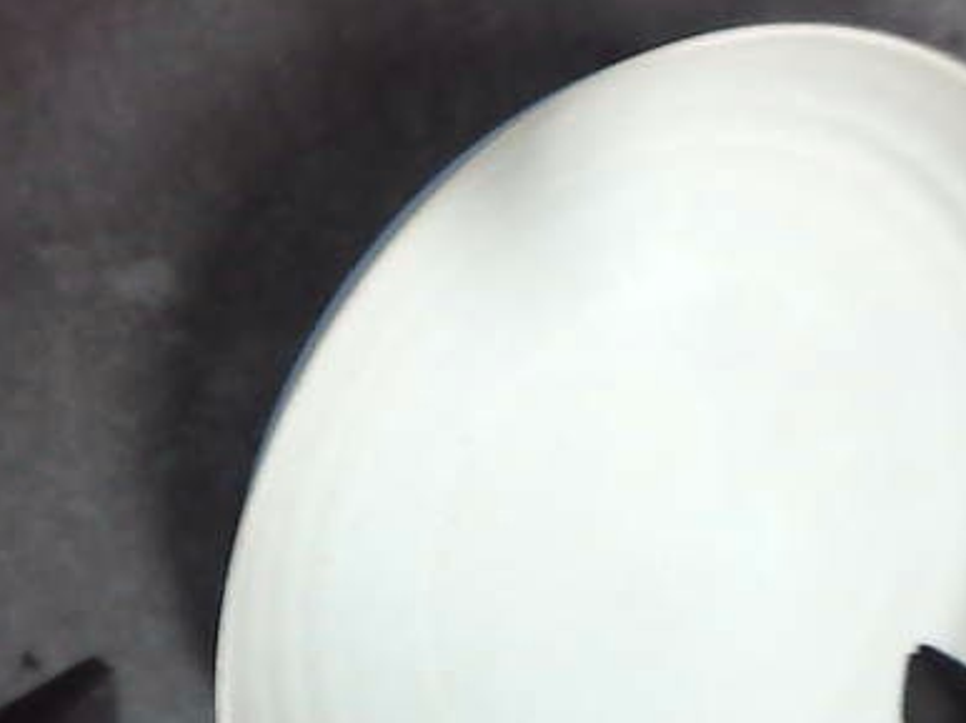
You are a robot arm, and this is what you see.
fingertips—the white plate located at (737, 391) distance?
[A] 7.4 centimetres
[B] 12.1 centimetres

B

